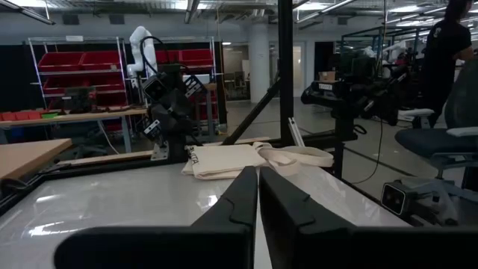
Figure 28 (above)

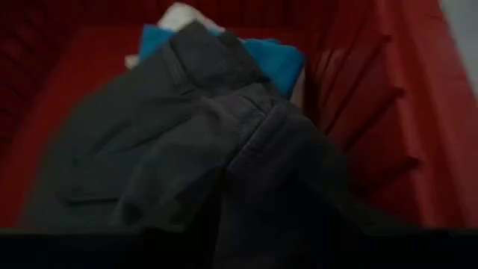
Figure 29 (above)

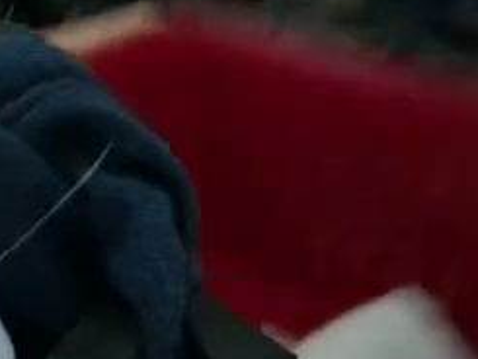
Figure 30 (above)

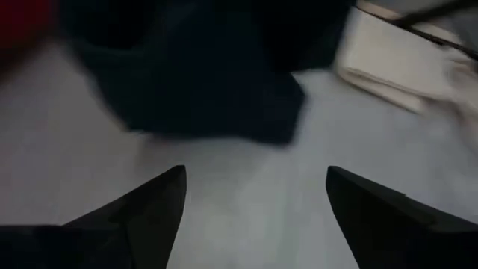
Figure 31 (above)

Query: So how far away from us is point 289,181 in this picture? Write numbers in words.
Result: Twenty-four centimetres.
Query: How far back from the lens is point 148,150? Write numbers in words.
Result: Twenty-two centimetres.
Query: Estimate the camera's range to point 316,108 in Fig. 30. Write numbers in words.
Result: Fifty-two centimetres.
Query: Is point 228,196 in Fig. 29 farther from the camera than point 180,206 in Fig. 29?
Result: Yes.
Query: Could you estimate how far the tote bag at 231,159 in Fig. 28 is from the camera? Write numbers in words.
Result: Sixty-six centimetres.
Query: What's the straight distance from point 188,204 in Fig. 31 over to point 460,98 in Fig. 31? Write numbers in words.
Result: Forty-one centimetres.
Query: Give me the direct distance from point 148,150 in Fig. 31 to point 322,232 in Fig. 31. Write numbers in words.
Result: Seventeen centimetres.
